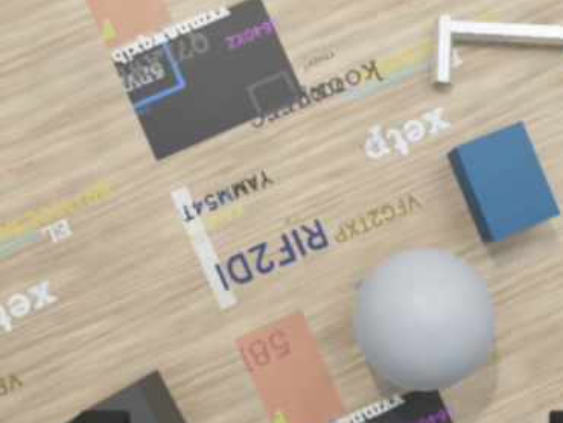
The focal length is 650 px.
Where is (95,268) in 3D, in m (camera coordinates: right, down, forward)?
(-0.086, 0.027, 0.314)

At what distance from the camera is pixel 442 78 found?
0.302 metres

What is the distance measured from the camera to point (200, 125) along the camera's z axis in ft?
1.036

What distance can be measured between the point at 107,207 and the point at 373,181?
0.126 meters

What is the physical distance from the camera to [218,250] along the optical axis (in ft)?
1.021

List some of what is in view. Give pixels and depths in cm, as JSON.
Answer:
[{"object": "cube", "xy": [149, 420], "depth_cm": 27.4}, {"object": "ball", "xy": [423, 320], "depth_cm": 24.5}, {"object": "block", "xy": [502, 183], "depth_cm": 28.3}, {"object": "hex key", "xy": [502, 34], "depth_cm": 30.2}]

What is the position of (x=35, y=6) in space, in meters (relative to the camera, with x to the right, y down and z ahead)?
(-0.116, -0.098, 0.325)

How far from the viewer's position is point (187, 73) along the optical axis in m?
0.318

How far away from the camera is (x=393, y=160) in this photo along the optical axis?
12.17 inches

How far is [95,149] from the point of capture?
0.318 m

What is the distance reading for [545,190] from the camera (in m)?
0.282

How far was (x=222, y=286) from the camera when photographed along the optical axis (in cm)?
31.0
